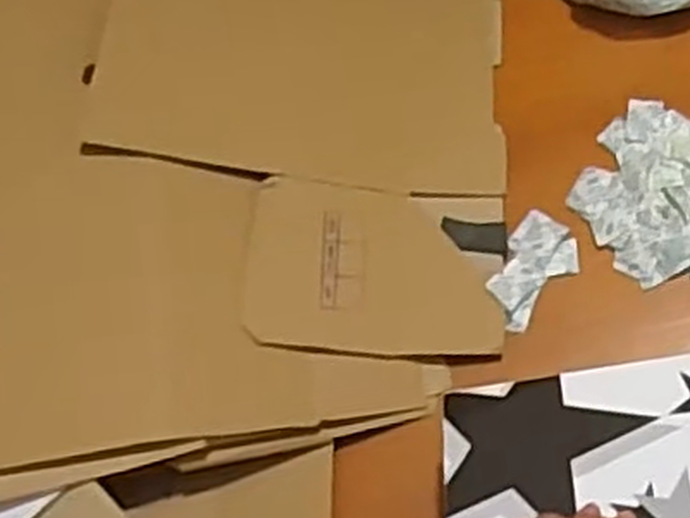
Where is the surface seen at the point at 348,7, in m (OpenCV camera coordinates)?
(0.008, -0.220, 0.866)

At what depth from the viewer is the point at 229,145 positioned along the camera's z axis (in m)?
0.791

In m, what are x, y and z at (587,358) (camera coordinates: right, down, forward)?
(0.186, 0.077, 0.729)

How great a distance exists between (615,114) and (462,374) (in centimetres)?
25.9

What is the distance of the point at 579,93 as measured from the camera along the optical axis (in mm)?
823

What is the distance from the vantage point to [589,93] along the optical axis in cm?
82.0

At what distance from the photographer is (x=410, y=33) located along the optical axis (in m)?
0.863

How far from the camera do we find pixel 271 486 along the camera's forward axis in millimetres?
726

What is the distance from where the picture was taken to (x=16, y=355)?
0.724 metres

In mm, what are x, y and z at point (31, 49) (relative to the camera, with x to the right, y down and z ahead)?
(-219, -160, 812)

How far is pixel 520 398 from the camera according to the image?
2.029ft

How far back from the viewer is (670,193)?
2.421ft

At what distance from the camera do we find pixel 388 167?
2.618ft

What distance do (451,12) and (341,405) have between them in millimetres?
369

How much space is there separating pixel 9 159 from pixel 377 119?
0.851 ft
